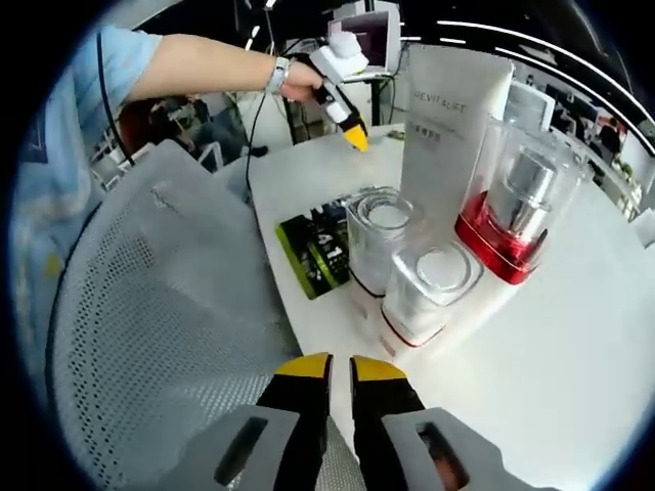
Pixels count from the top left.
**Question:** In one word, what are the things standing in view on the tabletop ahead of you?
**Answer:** Cosmetics

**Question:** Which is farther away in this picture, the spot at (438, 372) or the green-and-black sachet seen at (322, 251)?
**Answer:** The green-and-black sachet seen at (322, 251)

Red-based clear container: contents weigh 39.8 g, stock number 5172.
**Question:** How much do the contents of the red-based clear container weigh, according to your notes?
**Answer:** 39.8 g

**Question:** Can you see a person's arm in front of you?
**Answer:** Yes, a person's arm reaches in from the upper left.

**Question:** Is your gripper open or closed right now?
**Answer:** Nearly closed, with a small gap

